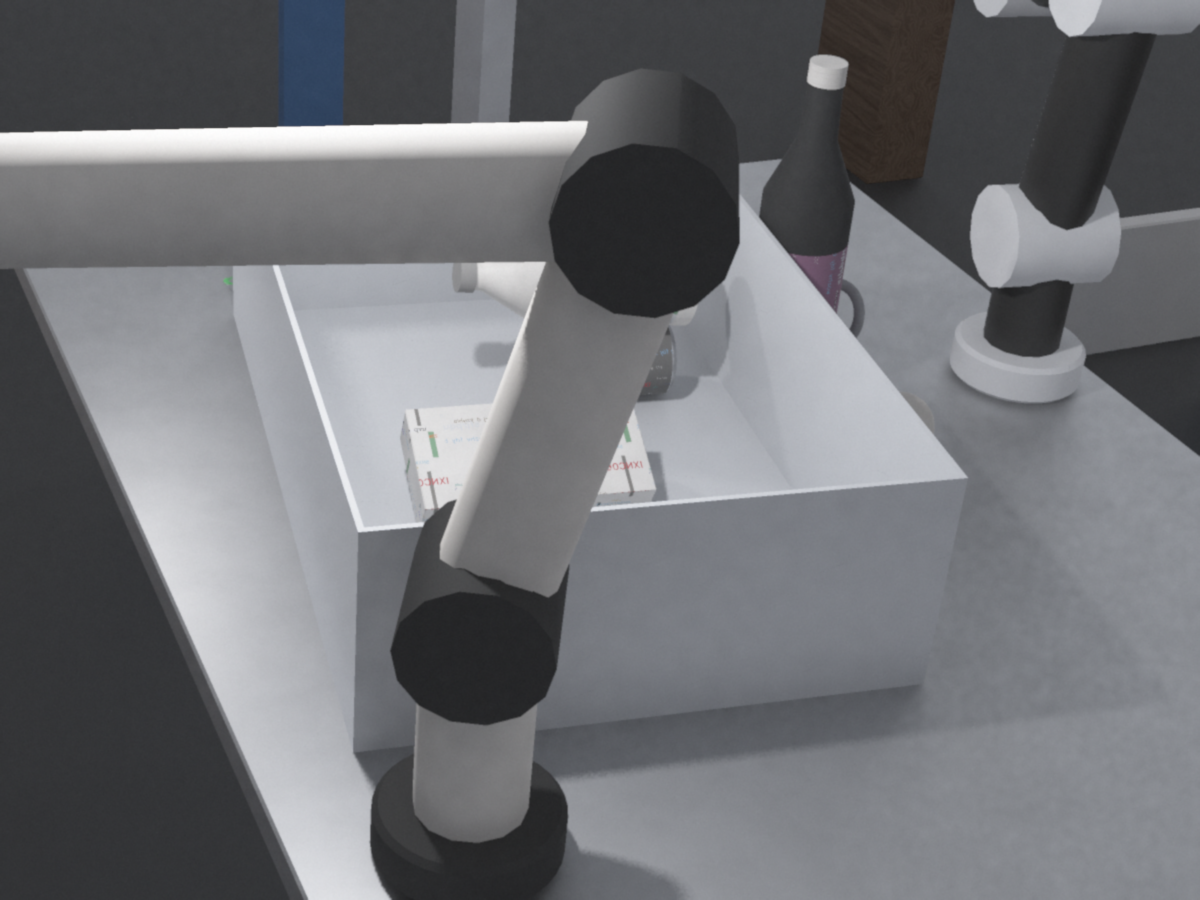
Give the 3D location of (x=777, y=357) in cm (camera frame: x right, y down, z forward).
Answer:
(14.2, -7.4, 157.4)

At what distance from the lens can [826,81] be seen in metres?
1.54

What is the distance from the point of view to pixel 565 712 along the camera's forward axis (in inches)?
50.76

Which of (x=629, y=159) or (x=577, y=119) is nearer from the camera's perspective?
(x=629, y=159)

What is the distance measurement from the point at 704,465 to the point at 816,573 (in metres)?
0.31

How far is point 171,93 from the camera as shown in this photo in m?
4.57

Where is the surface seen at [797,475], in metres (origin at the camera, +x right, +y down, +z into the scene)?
(0.156, 0.020, 1.552)

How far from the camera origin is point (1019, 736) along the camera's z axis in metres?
1.33

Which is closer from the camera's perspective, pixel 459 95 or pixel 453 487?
pixel 453 487

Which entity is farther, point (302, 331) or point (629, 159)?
point (302, 331)

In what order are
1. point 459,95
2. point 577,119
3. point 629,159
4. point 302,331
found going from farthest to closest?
1. point 459,95
2. point 302,331
3. point 577,119
4. point 629,159

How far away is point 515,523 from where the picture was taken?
1.03 m

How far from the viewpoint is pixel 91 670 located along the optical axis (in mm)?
2757

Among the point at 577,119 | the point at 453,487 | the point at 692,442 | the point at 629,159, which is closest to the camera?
the point at 629,159

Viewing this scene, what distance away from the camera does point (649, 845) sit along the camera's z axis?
1.21 m

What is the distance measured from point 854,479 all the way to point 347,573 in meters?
0.41

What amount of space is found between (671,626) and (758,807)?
0.13 m

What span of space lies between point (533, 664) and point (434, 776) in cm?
11.7

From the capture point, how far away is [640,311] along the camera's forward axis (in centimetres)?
94.4

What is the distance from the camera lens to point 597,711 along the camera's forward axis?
1.30m

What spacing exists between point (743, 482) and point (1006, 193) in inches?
13.59

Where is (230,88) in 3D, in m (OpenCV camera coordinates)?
(-0.868, -0.850, 4.625)

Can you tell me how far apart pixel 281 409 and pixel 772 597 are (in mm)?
415
